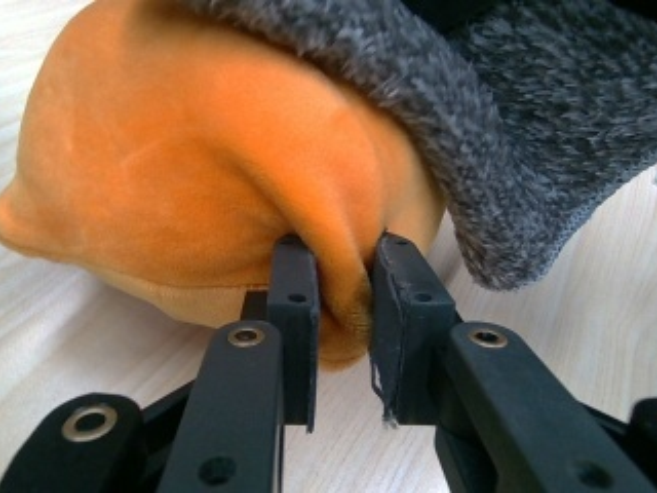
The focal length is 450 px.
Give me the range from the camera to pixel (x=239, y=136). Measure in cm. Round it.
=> About 8 centimeters
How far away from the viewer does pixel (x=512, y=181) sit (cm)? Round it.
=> About 12 centimeters
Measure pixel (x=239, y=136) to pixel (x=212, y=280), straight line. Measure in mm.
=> About 37 millimeters
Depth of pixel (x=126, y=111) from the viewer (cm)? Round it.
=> About 9 centimeters
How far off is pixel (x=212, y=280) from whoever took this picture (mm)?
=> About 103 millimeters
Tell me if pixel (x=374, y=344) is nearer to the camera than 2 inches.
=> No
